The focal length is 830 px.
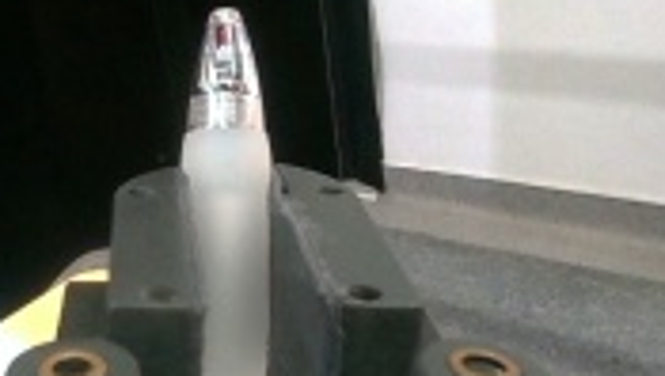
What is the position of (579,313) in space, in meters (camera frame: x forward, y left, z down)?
(1.478, -0.395, 0.208)

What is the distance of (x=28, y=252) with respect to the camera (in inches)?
48.57

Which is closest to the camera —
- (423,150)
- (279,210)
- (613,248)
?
(279,210)

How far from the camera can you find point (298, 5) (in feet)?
4.023

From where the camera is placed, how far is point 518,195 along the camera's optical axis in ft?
5.757

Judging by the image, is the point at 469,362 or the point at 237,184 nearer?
the point at 469,362

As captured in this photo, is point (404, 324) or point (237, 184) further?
point (237, 184)

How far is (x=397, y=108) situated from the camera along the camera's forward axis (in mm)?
1829

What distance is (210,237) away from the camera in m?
0.098

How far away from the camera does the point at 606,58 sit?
1551 mm

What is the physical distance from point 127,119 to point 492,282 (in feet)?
2.363

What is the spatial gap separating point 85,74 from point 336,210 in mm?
1239

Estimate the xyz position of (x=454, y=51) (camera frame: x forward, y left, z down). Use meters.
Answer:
(1.697, -0.225, -0.267)

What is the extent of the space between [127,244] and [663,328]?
57.00 inches

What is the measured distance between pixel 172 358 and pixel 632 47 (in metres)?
1.550

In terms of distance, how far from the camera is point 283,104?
1.310 meters

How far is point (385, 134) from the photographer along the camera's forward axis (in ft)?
6.157

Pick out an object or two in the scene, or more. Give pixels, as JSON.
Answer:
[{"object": "frosted clear pen", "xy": [226, 233]}]
